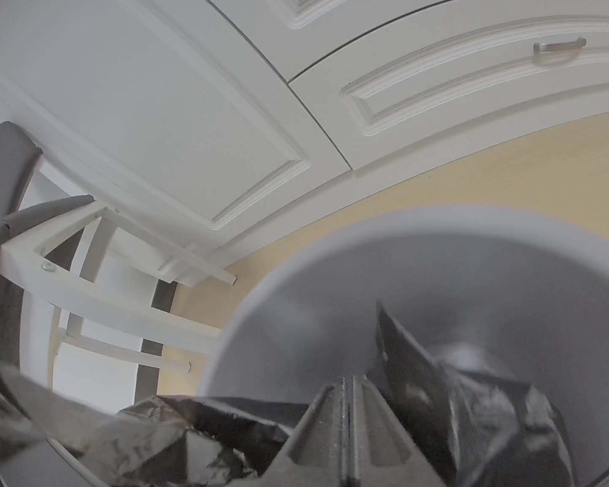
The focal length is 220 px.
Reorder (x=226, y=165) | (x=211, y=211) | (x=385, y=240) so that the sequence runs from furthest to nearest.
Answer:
(x=211, y=211)
(x=226, y=165)
(x=385, y=240)

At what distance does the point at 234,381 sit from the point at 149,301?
101.9 cm

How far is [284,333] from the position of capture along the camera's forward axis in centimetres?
12.1

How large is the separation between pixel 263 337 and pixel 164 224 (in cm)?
53.6

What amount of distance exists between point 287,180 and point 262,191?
0.194 feet

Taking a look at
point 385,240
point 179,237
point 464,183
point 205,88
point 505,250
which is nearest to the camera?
point 505,250

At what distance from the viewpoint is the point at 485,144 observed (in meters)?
0.296

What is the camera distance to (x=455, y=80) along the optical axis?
22.5 cm

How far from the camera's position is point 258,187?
1.411ft

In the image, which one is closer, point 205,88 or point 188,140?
point 205,88

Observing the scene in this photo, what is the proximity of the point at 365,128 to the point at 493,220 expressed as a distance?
0.317m

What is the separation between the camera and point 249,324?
0.366 feet

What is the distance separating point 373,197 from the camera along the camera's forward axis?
429 millimetres

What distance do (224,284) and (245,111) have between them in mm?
507

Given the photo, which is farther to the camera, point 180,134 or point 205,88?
point 180,134

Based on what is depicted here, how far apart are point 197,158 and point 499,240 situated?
0.438 m

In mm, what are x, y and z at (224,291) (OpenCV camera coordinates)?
(-249, 142, 652)

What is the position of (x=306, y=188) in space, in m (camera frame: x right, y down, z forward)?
(0.003, -0.107, 0.425)

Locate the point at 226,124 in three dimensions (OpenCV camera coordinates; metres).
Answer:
(-0.126, -0.187, 0.322)

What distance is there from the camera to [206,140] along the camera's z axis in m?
0.346

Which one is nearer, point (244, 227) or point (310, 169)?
point (310, 169)

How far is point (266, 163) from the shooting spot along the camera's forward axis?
38.2 centimetres

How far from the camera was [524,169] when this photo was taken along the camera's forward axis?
0.239m
